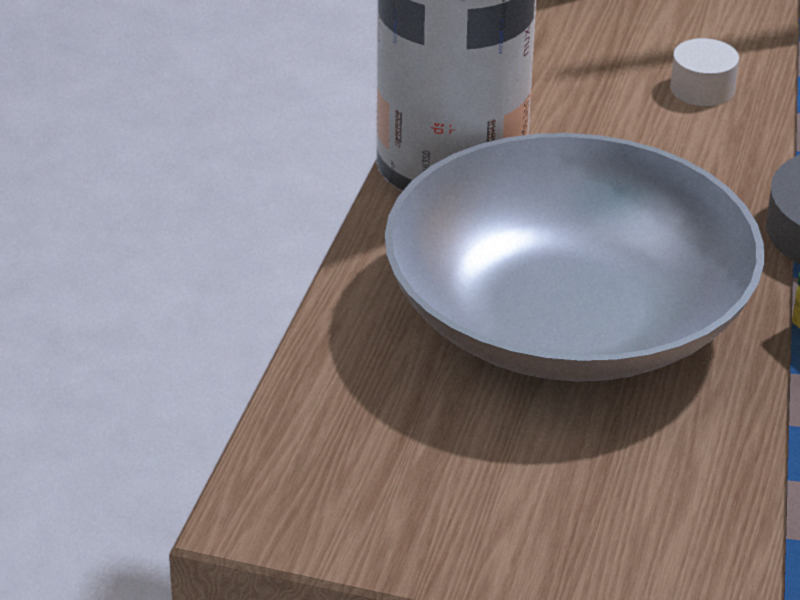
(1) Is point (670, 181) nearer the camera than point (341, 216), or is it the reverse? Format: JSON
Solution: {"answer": "point (670, 181)"}
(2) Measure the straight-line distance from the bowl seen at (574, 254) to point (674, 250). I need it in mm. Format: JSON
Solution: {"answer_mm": 41}
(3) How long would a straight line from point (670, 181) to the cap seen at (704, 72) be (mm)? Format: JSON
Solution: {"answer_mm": 103}
